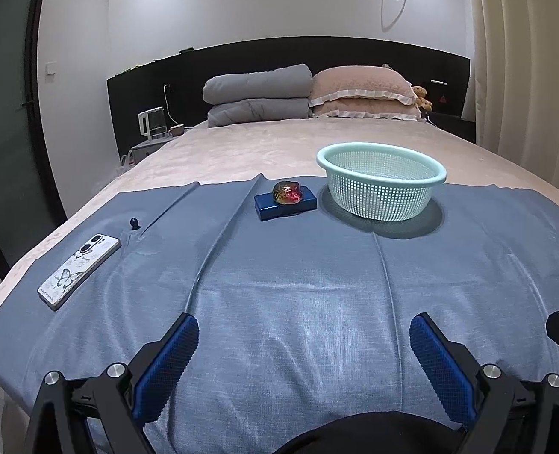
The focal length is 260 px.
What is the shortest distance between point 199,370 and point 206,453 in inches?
3.00

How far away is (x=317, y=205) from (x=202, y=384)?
1.030ft

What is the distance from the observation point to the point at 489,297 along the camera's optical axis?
21.6 centimetres

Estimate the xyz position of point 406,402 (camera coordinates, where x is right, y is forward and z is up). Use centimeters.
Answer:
(9.8, 15.6, -13.8)

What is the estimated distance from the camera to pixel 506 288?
0.219 metres

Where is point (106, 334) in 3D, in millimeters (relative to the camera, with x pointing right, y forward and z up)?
(-190, 222, -111)

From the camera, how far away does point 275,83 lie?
4.429 feet

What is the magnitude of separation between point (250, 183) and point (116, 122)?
6.951ft

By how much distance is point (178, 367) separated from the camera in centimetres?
8.5

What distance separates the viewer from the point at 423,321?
0.297ft

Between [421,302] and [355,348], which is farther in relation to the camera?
[421,302]

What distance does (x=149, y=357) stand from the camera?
0.243 ft

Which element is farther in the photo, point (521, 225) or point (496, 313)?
point (521, 225)

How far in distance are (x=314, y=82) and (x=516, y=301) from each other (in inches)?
62.90

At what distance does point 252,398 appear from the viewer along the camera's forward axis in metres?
0.180

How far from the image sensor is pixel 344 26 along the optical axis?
58.22 inches

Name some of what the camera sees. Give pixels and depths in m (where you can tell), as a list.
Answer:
- red jewel (287, 191): 0.392 m
- mesh basket (383, 186)
- blue cloth (304, 288): 0.265 m

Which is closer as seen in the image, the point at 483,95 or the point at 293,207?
the point at 293,207
